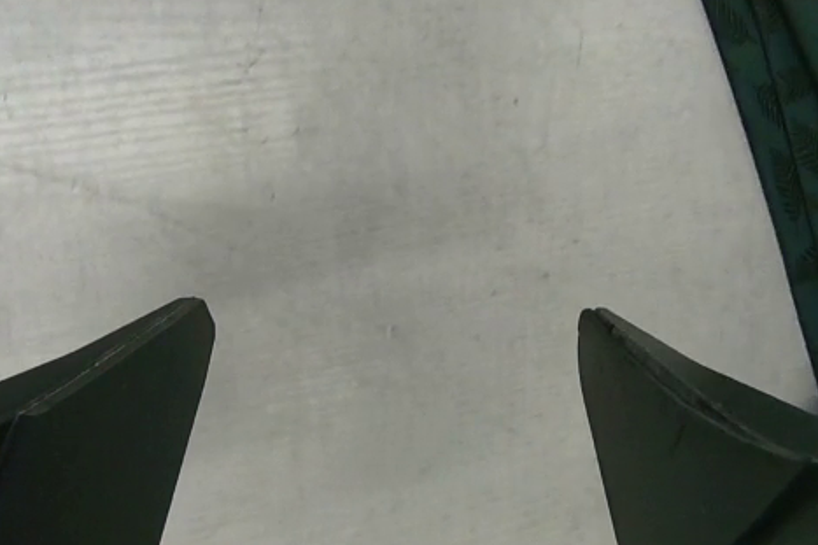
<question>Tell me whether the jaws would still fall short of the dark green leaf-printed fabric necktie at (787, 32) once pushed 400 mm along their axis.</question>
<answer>No.</answer>
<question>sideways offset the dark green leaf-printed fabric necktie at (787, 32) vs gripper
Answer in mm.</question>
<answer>Right by 174 mm.</answer>
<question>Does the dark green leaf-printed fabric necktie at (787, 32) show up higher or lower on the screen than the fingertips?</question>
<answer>Higher.</answer>
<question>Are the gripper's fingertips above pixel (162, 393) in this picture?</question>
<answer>Yes.</answer>
